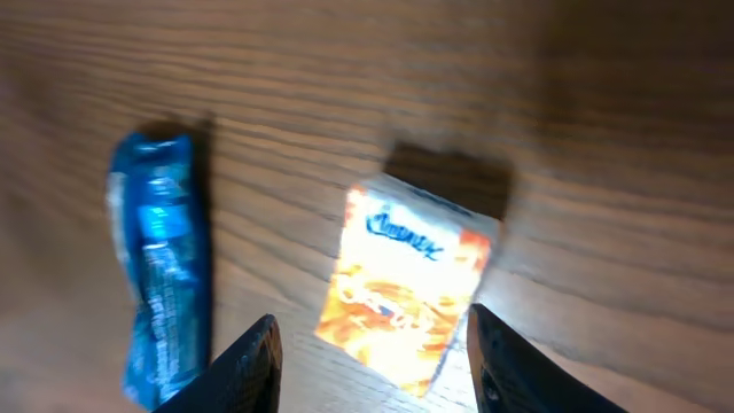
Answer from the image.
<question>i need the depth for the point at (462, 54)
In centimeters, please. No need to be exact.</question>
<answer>13 centimeters.</answer>
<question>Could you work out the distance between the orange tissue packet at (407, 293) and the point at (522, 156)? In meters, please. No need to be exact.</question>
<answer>0.06 meters.</answer>
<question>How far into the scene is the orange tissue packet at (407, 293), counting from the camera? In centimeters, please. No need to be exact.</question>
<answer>13 centimeters.</answer>
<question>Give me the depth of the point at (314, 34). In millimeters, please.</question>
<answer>152 millimeters.</answer>
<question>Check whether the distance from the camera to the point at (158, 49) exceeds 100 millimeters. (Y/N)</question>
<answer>Y.</answer>
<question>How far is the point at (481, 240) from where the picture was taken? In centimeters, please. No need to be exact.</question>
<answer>12 centimeters.</answer>
